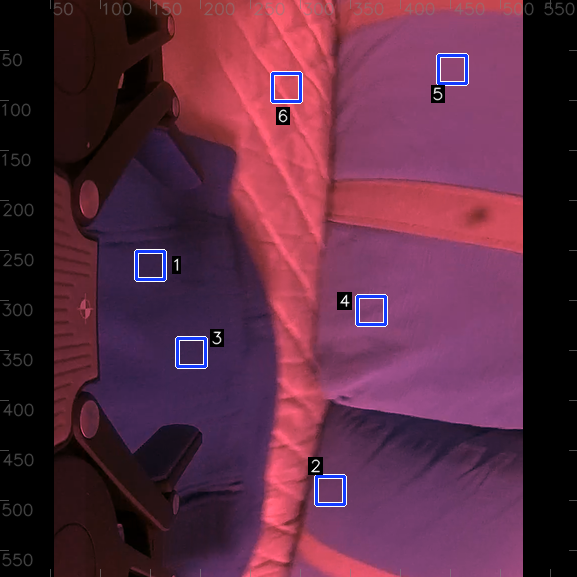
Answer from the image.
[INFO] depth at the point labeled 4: 0.345 m
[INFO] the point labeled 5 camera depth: 0.225 m
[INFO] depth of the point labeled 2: 0.366 m
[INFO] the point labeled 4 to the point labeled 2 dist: 0.207 m
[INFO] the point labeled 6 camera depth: 0.295 m
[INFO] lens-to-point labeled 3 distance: 0.239 m
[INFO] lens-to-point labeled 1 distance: 0.217 m
